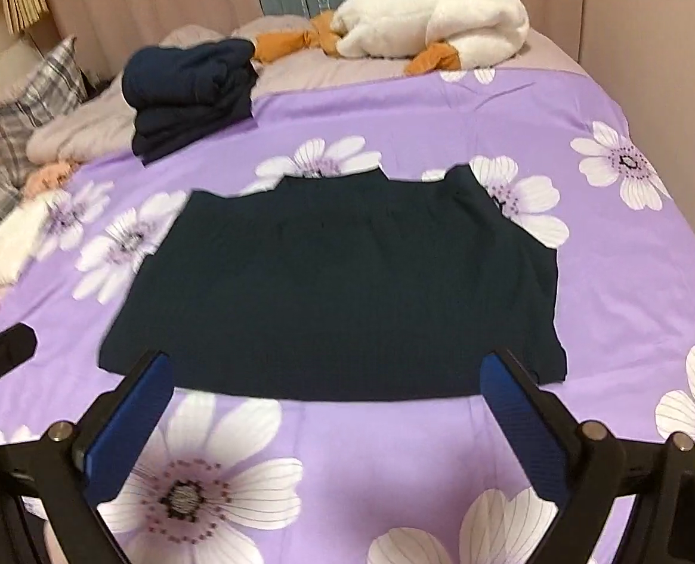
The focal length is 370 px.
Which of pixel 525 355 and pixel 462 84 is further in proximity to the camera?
pixel 462 84

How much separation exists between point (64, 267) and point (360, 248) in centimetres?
57.6

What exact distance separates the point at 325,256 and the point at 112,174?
0.663 metres

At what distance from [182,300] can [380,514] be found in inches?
14.20

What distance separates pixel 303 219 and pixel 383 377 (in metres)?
0.252

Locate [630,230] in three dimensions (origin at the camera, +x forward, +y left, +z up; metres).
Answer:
(0.418, -0.419, 0.064)

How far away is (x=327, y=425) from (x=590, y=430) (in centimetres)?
30.4

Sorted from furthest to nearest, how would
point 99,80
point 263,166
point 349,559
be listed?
point 99,80, point 263,166, point 349,559

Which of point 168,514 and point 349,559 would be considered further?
point 168,514

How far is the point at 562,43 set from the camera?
1.088 meters

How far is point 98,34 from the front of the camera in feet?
3.560

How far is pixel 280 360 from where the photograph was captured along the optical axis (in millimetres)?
387

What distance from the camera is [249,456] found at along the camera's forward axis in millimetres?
330

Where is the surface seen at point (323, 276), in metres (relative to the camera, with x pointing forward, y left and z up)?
(0.456, 0.030, 0.006)

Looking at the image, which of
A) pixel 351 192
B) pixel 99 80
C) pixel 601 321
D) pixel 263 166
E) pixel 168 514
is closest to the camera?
pixel 168 514

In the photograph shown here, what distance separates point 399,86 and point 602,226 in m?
0.493

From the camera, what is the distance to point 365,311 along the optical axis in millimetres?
412

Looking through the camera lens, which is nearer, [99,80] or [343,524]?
[343,524]

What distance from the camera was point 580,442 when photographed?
2.64 inches

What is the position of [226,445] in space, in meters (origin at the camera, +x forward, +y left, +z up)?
(0.340, 0.123, -0.172)

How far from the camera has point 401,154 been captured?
1.996ft

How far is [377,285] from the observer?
432 millimetres

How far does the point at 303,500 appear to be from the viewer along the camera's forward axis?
29.8 centimetres
